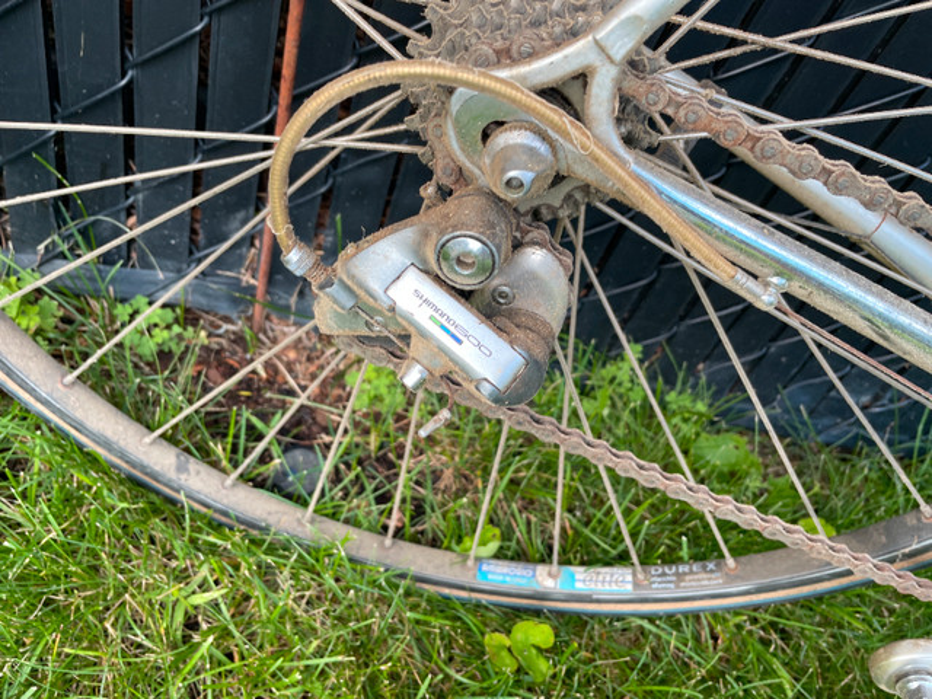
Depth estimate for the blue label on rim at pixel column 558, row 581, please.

31.5 inches.

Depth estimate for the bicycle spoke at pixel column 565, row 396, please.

30.9 inches.

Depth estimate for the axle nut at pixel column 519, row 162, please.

23.9 inches.

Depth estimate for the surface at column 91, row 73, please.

30.4 inches.

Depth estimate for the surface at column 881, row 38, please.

29.7 inches.

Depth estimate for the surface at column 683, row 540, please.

32.5 inches.

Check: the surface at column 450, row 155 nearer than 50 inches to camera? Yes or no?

Yes.

